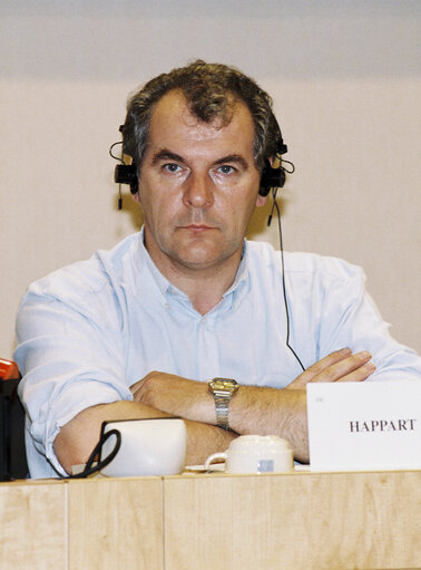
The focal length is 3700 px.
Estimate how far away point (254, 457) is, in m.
3.681
